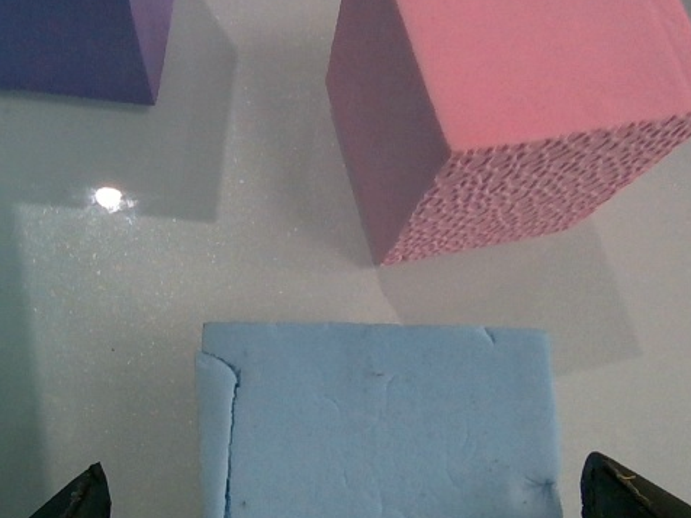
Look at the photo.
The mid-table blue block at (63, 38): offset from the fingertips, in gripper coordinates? 6.4 cm left, 6.2 cm up and 8.9 cm forward
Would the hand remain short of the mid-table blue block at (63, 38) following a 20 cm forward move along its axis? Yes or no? no
